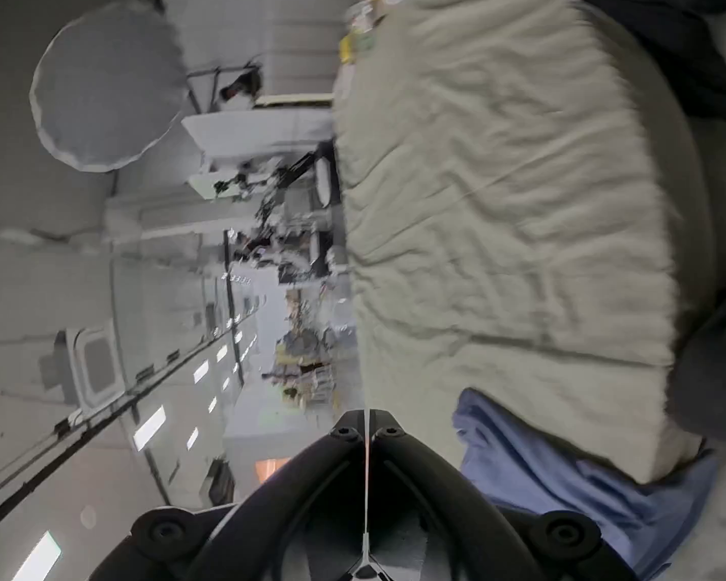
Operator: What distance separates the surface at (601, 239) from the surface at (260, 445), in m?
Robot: Roughly 8.02 m.
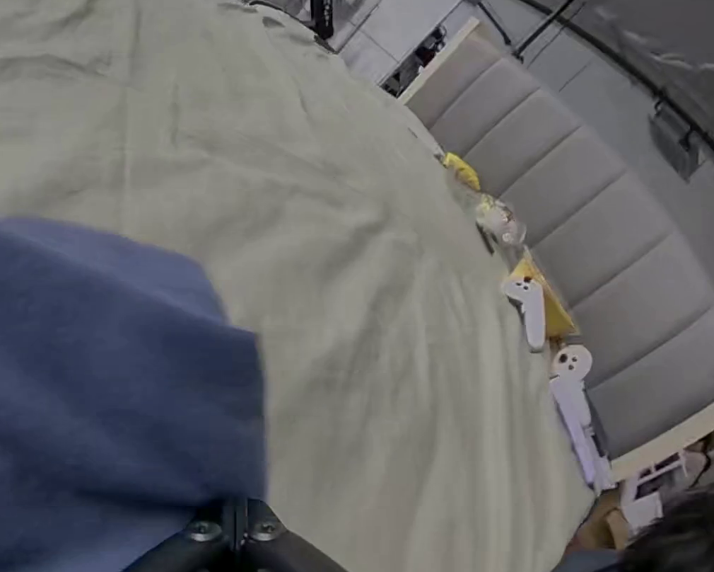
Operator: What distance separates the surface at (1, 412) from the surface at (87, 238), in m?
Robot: Roughly 0.08 m.
